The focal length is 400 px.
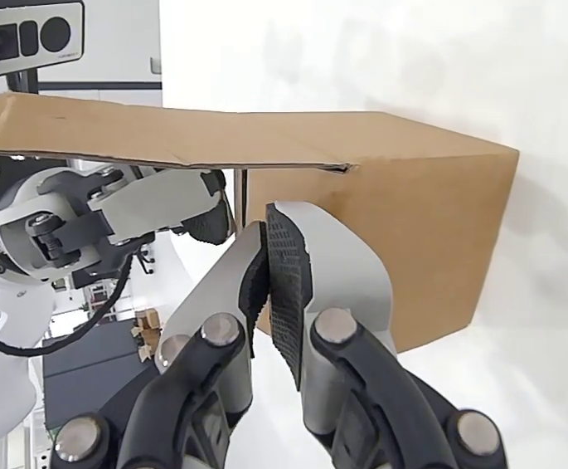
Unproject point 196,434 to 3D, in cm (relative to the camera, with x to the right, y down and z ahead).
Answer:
(-1.6, 3.6, 7.2)

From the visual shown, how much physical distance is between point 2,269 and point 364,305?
0.234 m

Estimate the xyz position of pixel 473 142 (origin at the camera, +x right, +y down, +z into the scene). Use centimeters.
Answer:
(7.2, -3.5, 14.8)

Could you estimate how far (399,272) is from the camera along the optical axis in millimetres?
130

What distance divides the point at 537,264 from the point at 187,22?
1.446 ft

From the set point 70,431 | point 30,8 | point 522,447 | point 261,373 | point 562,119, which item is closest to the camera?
point 70,431

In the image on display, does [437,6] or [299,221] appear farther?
[437,6]

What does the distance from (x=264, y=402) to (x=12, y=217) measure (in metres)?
0.318

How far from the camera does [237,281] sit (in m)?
0.103

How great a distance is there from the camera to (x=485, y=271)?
0.161 metres

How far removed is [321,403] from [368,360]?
17mm

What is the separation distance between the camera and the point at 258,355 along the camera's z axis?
418 millimetres

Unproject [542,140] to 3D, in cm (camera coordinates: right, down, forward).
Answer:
(9.0, -3.3, 13.3)

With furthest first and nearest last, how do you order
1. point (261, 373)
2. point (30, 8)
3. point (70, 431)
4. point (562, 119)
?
point (261, 373)
point (30, 8)
point (562, 119)
point (70, 431)

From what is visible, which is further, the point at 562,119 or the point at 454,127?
the point at 454,127

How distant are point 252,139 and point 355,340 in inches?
2.42

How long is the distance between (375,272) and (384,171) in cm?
3.2

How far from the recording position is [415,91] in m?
0.182

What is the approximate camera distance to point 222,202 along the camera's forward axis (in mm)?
169

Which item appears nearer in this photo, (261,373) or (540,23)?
(540,23)

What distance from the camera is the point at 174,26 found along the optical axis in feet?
1.584

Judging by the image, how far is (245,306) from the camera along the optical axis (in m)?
0.098

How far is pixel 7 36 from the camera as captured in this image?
182mm
